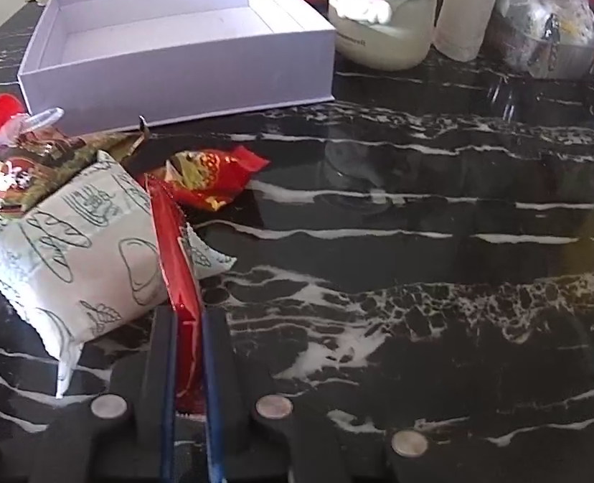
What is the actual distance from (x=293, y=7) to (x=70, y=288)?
31.0cm

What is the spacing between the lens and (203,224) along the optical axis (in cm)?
23.6

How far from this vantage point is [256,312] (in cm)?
20.3

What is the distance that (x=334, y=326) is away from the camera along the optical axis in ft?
0.661

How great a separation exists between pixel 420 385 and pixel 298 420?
0.125 metres

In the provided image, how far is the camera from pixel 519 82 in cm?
39.2

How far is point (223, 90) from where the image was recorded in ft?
0.956

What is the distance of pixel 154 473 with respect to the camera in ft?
0.210

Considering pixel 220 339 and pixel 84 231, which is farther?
pixel 84 231

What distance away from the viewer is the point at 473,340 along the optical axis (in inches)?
7.93

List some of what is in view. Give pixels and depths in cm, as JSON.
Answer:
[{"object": "black marble table", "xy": [441, 225], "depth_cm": 25.0}, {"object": "thin red snack stick", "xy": [179, 275], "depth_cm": 12.4}]

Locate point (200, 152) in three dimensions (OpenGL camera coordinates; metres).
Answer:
(-0.051, 0.048, -0.229)

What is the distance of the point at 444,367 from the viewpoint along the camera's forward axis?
7.53 inches

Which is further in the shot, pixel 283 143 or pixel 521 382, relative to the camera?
pixel 283 143

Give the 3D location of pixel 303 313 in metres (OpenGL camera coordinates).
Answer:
(0.004, -0.034, -0.205)

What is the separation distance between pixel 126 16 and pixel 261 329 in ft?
1.292

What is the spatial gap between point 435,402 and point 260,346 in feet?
0.272

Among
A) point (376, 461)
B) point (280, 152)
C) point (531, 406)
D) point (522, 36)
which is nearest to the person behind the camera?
point (376, 461)
